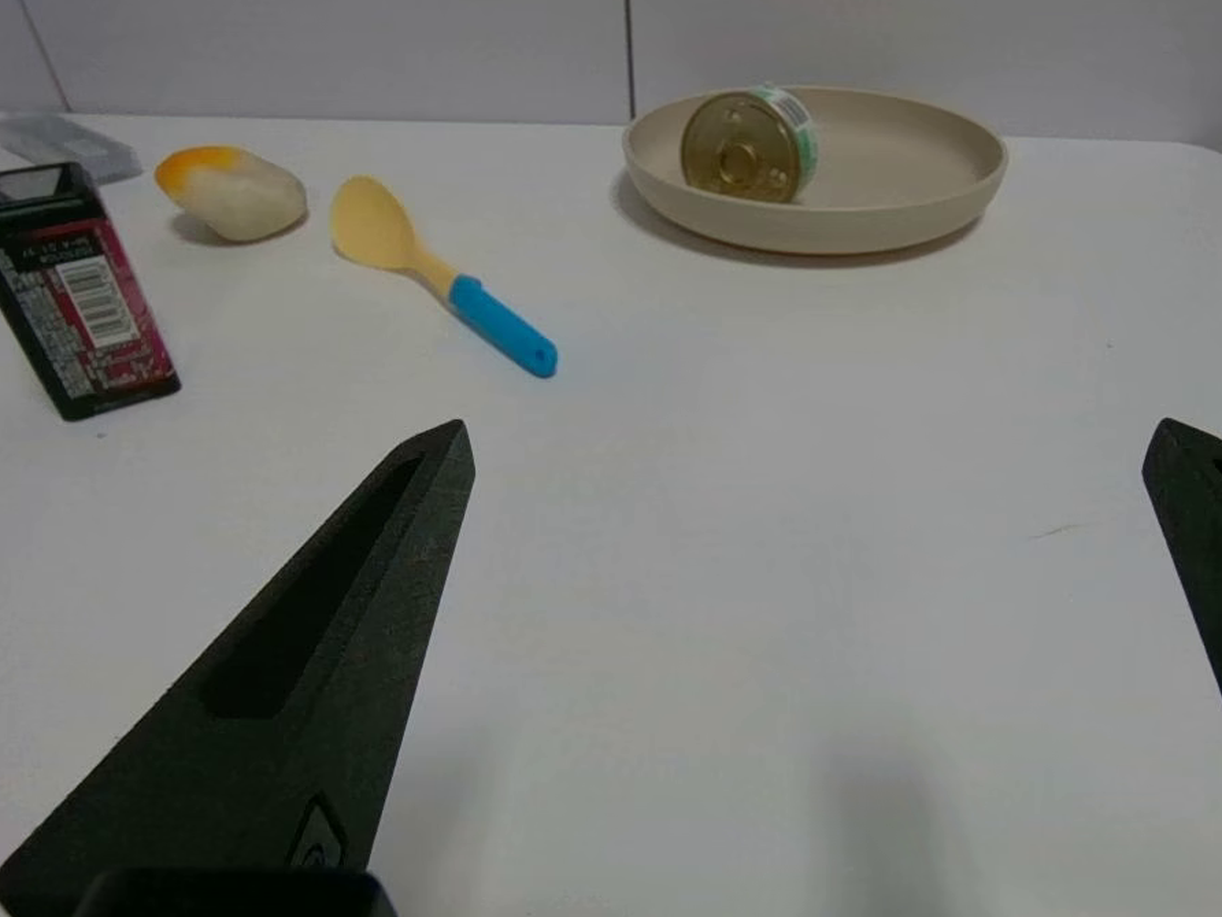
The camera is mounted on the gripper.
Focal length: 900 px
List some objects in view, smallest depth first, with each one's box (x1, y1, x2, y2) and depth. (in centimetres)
wooden spoon blue handle: [448, 274, 558, 378]; 36.7 cm
yellow and white shell: [155, 145, 307, 241]; 42.2 cm
metal tin can: [681, 85, 818, 203]; 43.9 cm
beige plate: [623, 86, 1008, 255]; 52.9 cm

